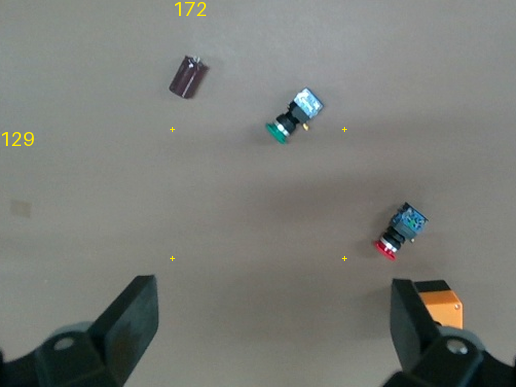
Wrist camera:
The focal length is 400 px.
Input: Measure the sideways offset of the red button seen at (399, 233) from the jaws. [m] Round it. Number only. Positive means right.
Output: +0.15
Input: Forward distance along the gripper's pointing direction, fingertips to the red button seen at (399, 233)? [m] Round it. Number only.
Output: 0.38
